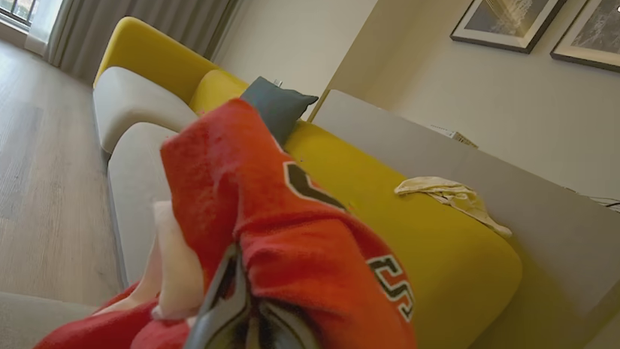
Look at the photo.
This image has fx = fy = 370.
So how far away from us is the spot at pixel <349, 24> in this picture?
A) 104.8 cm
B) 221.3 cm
B) 221.3 cm
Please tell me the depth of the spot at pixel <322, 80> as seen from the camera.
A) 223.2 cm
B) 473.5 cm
A) 223.2 cm
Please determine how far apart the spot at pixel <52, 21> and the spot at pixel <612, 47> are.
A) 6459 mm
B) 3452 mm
B) 3452 mm
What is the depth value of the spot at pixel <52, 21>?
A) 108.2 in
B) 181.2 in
A) 108.2 in
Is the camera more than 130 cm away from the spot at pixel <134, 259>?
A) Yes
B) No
B) No
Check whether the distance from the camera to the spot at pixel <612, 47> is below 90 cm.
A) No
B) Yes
A) No
